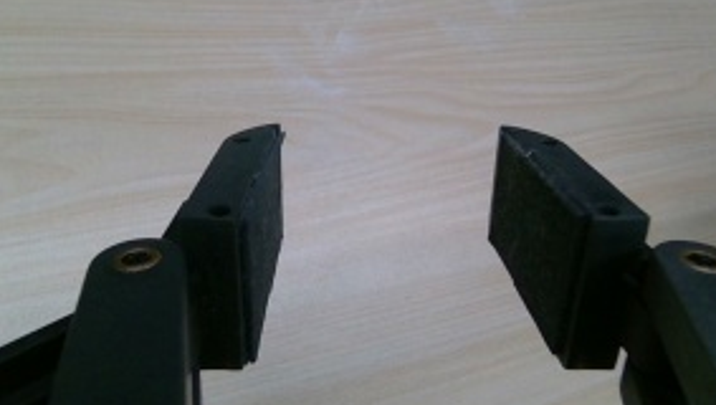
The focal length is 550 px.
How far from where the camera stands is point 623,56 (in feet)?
1.21

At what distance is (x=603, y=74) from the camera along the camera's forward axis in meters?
0.35

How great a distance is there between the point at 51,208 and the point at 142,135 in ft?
0.15

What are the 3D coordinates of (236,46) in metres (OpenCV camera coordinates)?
(-0.061, -0.078, 0.272)

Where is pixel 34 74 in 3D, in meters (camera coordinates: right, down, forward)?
(-0.138, -0.054, 0.229)

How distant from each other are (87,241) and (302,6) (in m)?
0.18

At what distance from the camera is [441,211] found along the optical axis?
0.25 m

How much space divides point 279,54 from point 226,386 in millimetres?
166

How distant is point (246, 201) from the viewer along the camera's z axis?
8.5 cm

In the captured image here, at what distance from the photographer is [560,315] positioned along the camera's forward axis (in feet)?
0.28

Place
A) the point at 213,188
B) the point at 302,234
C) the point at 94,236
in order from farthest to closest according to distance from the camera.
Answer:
the point at 302,234 → the point at 94,236 → the point at 213,188

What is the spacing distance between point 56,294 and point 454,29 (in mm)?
258

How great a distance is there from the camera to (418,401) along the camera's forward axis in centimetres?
19.5

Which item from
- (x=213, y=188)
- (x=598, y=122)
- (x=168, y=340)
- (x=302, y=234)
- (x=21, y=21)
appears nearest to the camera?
(x=168, y=340)

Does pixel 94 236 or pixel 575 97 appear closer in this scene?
pixel 94 236

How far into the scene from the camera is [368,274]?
218 mm

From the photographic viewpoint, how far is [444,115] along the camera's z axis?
284mm

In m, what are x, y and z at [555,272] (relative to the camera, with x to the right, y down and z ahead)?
(0.031, 0.011, 0.088)

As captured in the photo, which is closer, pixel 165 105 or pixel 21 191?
pixel 21 191

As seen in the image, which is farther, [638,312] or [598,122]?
[598,122]

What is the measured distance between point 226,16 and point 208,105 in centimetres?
6.6

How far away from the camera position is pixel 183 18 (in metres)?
0.27

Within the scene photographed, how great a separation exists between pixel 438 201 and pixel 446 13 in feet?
0.49
